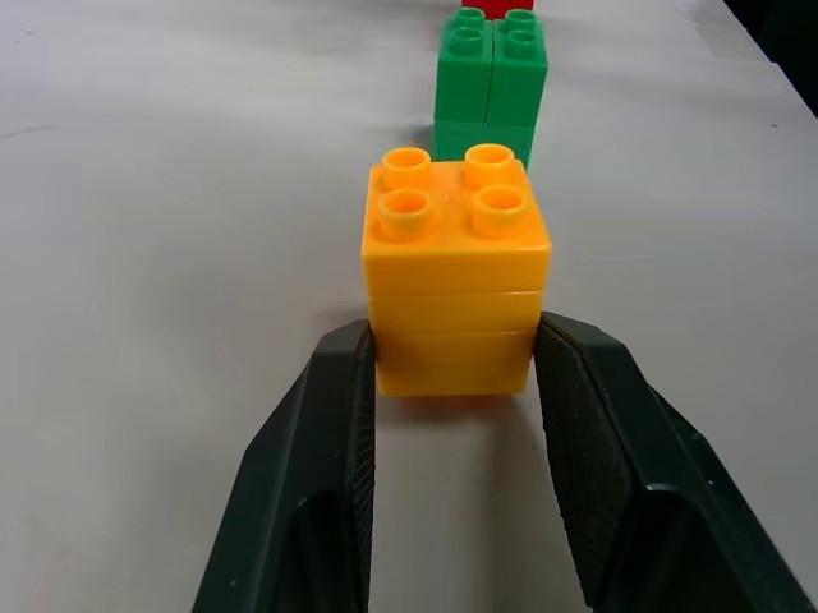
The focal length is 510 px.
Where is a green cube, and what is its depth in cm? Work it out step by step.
Location: (467, 45)
Opposite edges: (439, 63), (491, 66)
Span in the image = √((491 − 439)² + (66 − 63)²) = 52 px
Actual span ≈ 1.5 cm
Depth = focal length × actual span / span in the image = 510 × 1.5 / 52 = 14.7 cm
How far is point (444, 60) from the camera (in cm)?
14.5
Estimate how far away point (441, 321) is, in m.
0.096
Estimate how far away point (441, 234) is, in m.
0.089
